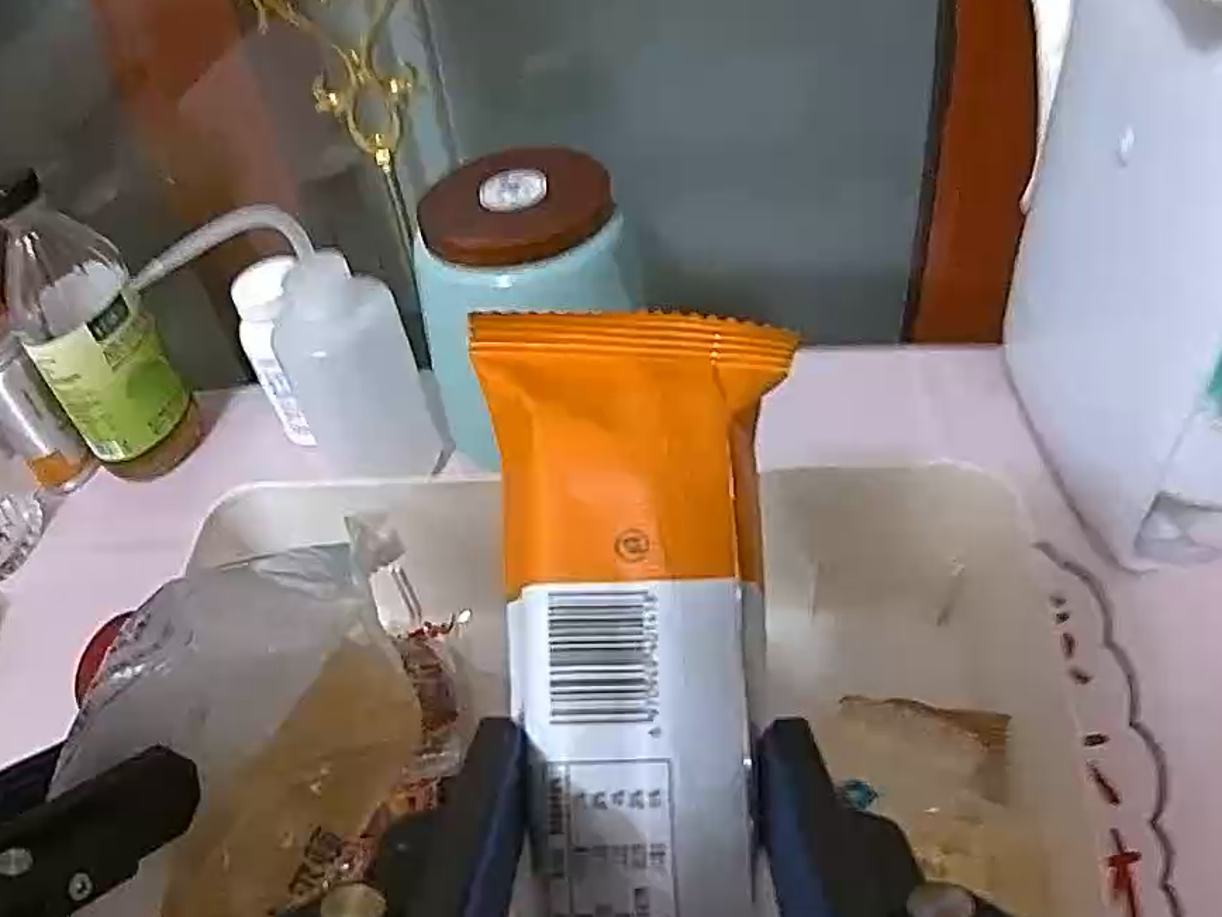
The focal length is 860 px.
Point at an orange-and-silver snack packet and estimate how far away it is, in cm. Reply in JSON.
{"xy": [624, 421], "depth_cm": 12.4}
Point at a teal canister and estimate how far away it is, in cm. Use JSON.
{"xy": [523, 231], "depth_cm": 33.6}
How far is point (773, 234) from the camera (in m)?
0.469
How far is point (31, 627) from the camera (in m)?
0.394
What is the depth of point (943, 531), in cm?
32.0
